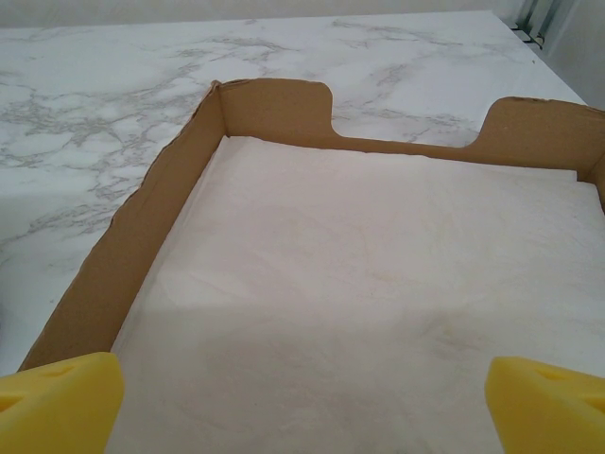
Relative to the gripper's current aim, how far over and up or down is the cardboard tray seen at (142, 246)? left 6.6cm, up 0.3cm
What advance is still needed to bring the fingertips level with the cardboard tray seen at (142, 246)? 6.4cm
